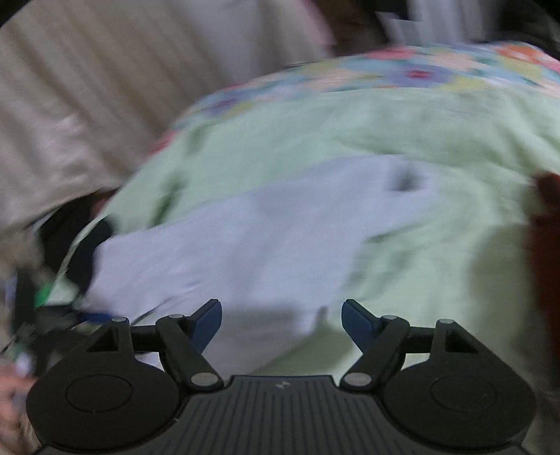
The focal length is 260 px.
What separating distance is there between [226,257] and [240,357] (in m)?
0.131

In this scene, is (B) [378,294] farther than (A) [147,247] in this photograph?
No

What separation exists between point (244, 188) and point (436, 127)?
0.980ft

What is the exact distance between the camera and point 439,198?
0.260 m

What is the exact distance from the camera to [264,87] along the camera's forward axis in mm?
673

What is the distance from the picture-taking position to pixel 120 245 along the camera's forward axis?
40.5 centimetres

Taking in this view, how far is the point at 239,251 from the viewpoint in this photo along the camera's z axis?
0.326 metres

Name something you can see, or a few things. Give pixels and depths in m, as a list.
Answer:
- cream curtain (87, 87): 0.711 m

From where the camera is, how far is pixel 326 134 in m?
0.370

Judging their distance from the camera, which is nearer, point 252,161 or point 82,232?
point 252,161

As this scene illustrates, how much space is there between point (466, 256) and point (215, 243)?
1.007ft

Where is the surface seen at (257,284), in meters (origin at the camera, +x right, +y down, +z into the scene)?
(-0.028, 0.044, 0.286)

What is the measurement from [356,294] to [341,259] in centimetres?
4.4

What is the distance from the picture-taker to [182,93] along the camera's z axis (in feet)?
3.799

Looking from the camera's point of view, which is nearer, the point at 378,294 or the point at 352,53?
the point at 378,294

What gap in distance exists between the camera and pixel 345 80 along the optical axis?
1.643 feet

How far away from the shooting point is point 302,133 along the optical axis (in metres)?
0.398

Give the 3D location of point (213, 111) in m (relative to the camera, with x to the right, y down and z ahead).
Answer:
(-0.216, -0.416, 0.720)
